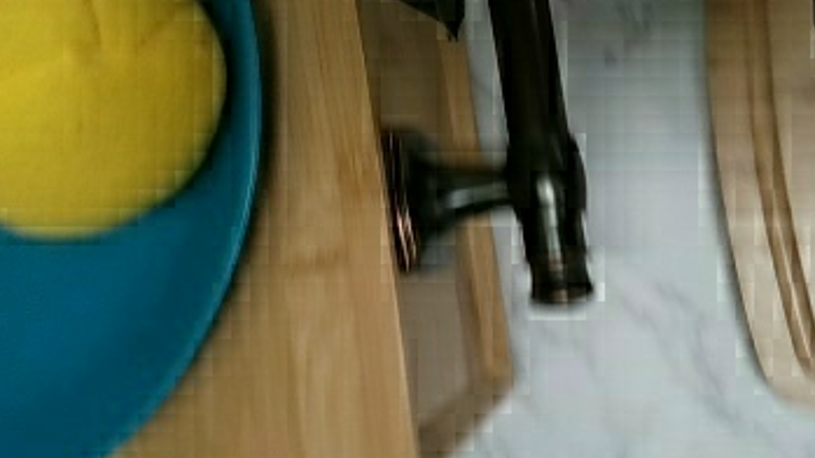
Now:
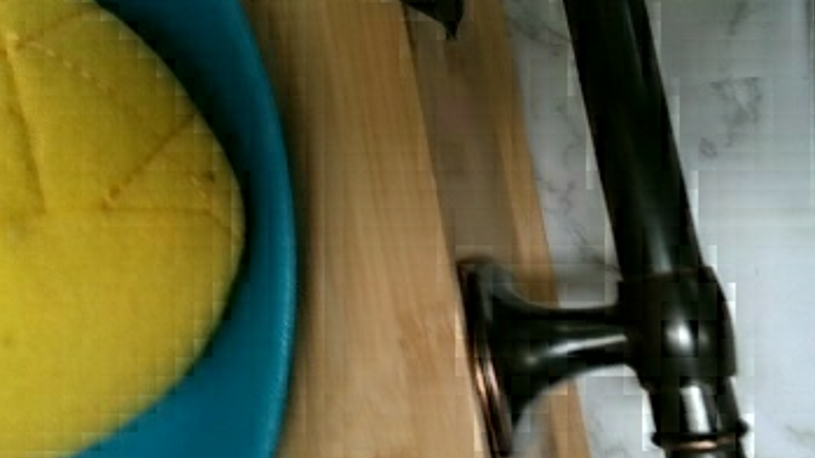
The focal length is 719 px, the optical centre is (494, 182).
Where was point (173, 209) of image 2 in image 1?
[178, 58]
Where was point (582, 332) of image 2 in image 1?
[476, 182]
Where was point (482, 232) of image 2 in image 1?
[411, 112]
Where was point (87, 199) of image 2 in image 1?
[125, 44]
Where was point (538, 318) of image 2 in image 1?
[442, 170]
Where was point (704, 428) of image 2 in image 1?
[556, 246]
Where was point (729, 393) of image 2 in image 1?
[579, 227]
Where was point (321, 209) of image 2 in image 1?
[282, 78]
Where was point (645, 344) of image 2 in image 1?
[520, 188]
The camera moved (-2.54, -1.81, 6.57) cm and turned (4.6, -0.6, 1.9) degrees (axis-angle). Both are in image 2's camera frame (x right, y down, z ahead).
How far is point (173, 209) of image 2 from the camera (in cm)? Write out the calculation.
Same point in image 1: (178, 58)
Lens distortion: small
With the camera's turn undone = (178, 58) rotated by (-4.6, 0.6, -1.9) degrees = (187, 127)
Disparity in y = 127 - 209 = -82 px
Pixels from centre = 127 - 182 = -55 px
Depth = (focal length × move down - pixels from centre × move ahead) / disparity = (719 × (-1.81) - (-55) × 6.57) / (-82) = (-1301.39 - (-361.35)) / (-82) = -940.04 / (-82) = 11.5 cm
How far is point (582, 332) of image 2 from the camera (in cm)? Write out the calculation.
Same point in image 1: (476, 182)
Lens distortion: small
With the camera's turn undone = (476, 182) rotated by (-4.6, 0.6, -1.9) degrees = (484, 240)
Disparity in x = 484 - 582 = -98 px
Pixels from centre = 484 - 494 = -10 px
Depth = (focal length × move right - pixels from centre × move ahead) / disparity = (719 × (-2.54) - (-10) × 6.57) / (-98) = (-1826.26 - (-65.7)) / (-98) = -1760.56 / (-98) = 18.0 cm
